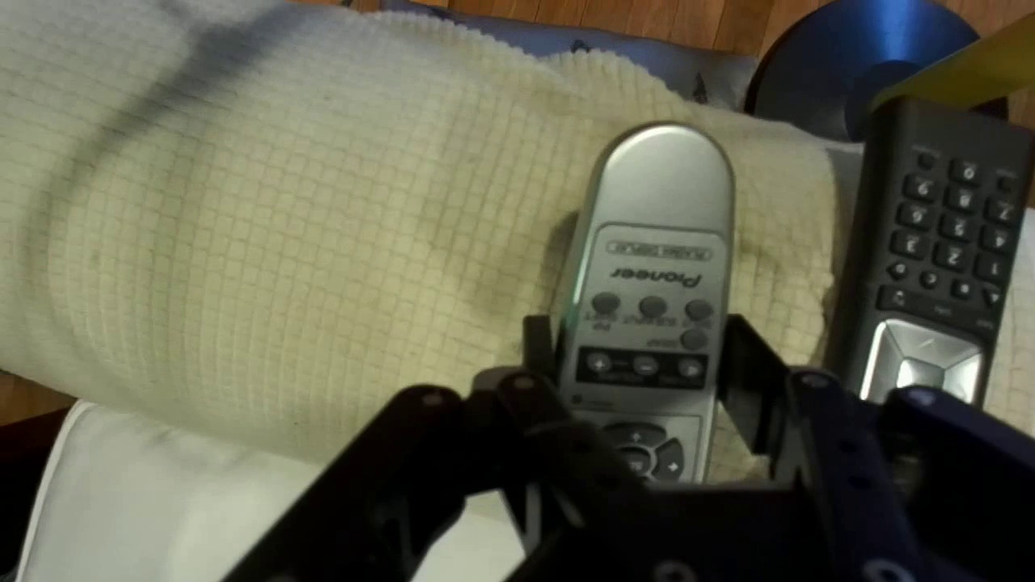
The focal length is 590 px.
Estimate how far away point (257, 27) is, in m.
0.240
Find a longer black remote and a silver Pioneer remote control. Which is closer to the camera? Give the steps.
Longer black remote: at (947, 158), depth ≈ 20.7 cm
Silver Pioneer remote control: at (644, 284), depth ≈ 16.0 cm
Depths: 16.0 < 20.7
Closer to the camera: silver Pioneer remote control
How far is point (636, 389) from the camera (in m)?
0.162
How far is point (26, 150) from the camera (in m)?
0.229
